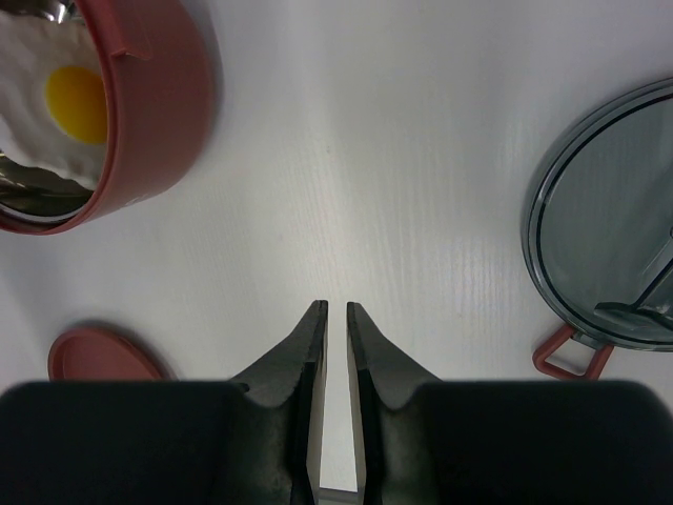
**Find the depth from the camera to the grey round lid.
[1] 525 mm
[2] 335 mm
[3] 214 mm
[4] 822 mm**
[3] 214 mm

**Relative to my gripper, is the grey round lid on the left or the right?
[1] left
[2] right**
[2] right

